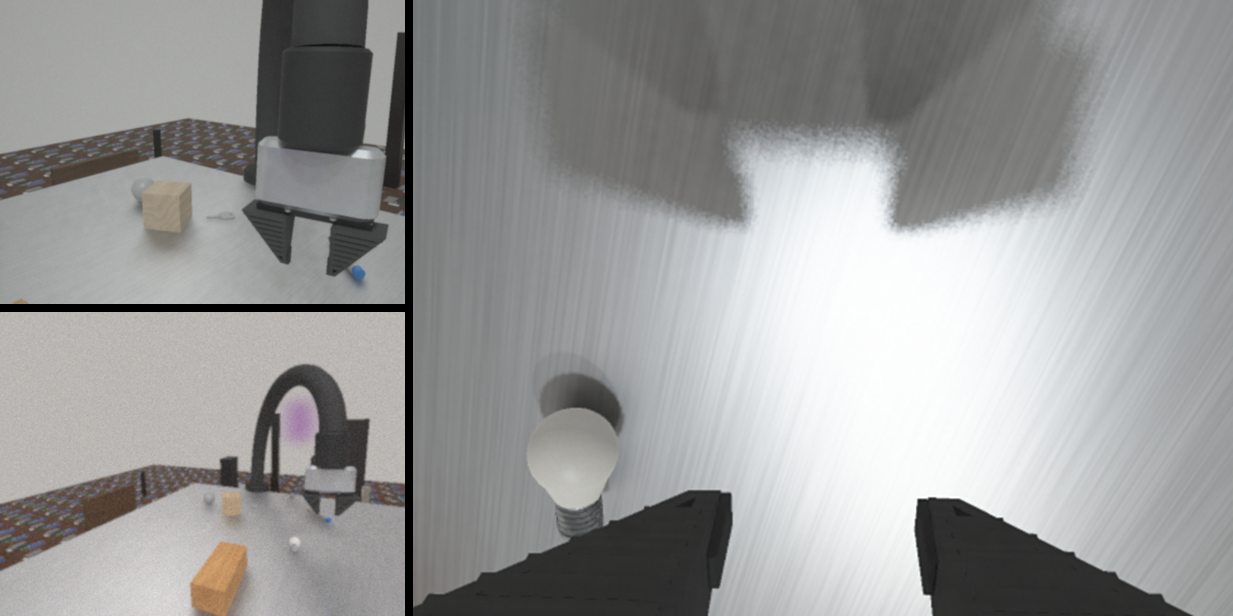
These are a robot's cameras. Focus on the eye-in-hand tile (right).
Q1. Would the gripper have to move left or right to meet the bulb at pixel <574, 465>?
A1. left

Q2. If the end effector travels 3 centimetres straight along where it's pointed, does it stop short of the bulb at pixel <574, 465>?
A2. Yes

